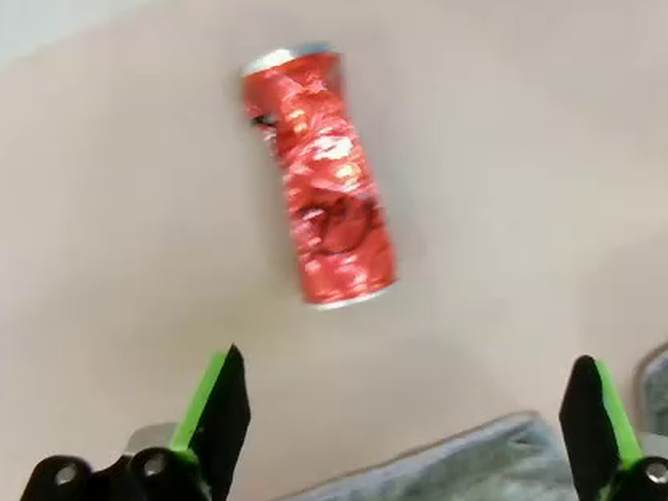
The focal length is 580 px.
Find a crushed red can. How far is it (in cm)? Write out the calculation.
Position in the image: (293, 87)
Edge pixels: (283, 48), (354, 301)
Apparent size = sqrt((354 - 283)^2 + (301 - 48)^2) = 263 px
Physical size ≈ 13.0 cm
Depth = focal length * physical size / apparent size = 580 * 13.0 / 263 = 28.7 cm
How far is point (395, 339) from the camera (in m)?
0.341
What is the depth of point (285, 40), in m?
0.314
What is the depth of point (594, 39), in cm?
33.8
